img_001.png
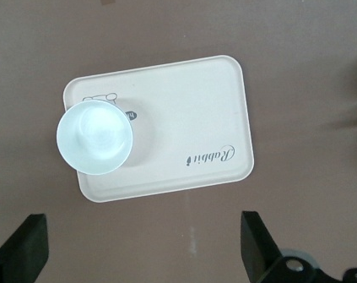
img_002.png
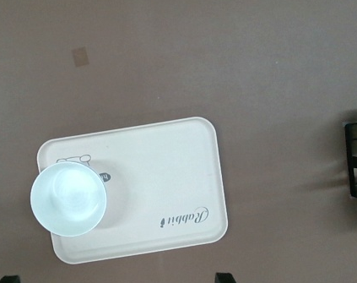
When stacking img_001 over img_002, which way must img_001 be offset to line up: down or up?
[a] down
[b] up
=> [a] down
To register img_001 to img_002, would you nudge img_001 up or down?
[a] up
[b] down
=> [b] down
